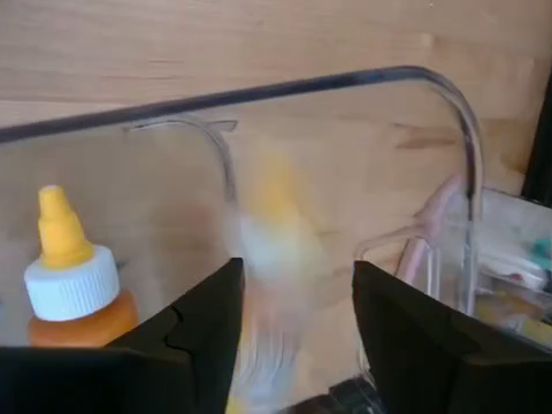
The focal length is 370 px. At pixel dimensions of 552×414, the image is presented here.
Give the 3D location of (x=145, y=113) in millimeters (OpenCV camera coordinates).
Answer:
(-53, -38, 149)

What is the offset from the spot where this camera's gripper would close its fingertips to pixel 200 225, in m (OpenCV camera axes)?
(-0.042, -0.011, 0.067)

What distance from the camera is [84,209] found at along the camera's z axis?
14.5 centimetres

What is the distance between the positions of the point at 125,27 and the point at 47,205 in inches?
2.83

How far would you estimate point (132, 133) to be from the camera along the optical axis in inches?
5.85

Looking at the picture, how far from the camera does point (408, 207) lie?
0.874ft

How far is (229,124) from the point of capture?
0.562ft

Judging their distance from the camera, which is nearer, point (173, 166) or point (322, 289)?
point (173, 166)

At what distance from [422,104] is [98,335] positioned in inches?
8.89

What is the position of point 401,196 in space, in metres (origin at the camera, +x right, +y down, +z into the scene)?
(0.086, -0.007, 0.258)

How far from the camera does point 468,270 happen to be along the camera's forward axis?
284 mm

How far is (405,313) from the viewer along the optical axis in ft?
0.243

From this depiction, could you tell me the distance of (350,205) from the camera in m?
0.231

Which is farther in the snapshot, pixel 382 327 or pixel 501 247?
pixel 501 247

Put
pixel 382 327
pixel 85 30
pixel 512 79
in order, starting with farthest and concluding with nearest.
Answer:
1. pixel 512 79
2. pixel 85 30
3. pixel 382 327

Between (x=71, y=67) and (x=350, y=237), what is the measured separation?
0.177m

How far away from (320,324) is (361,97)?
0.146 meters

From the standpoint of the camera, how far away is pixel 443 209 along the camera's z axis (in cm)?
28.0

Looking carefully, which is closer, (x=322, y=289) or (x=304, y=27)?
(x=304, y=27)

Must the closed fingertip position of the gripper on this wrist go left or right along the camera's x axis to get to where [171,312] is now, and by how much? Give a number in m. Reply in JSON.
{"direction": "left", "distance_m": 0.026}

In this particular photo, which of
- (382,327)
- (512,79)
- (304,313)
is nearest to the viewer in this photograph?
(382,327)

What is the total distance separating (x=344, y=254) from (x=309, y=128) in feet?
0.289

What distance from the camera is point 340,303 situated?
25.2cm

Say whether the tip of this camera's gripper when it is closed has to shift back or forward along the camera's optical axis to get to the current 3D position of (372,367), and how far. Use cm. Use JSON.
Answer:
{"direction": "back", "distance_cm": 1.8}

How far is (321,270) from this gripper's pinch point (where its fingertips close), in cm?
12.7

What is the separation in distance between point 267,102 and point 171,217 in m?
0.071

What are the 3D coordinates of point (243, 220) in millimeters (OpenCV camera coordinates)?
(-17, 7, 190)
